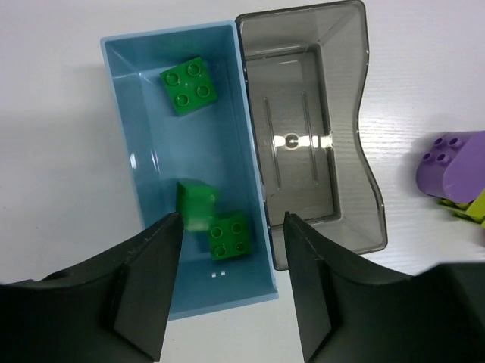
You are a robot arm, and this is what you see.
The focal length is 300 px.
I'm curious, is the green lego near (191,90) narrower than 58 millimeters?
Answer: yes
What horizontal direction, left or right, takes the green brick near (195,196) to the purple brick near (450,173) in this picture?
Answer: right
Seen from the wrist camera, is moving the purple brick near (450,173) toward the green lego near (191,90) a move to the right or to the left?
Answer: left
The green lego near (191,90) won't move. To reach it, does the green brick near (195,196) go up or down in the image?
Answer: up
